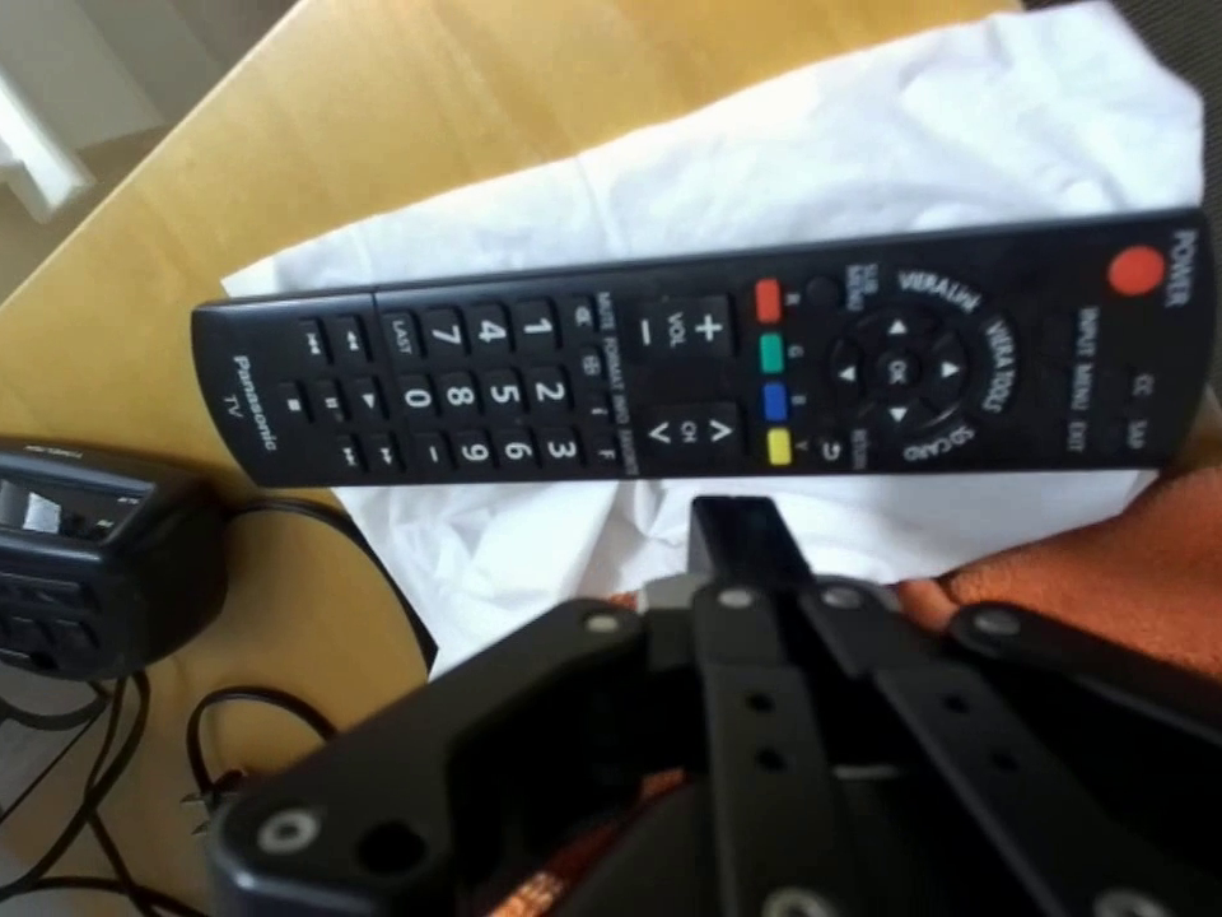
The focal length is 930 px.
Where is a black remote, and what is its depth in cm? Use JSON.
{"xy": [679, 375], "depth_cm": 19.7}
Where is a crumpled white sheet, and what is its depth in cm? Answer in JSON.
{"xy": [527, 205], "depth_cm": 20.6}
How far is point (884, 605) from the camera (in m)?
0.128
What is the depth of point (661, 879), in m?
0.082
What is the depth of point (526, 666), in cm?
11.0
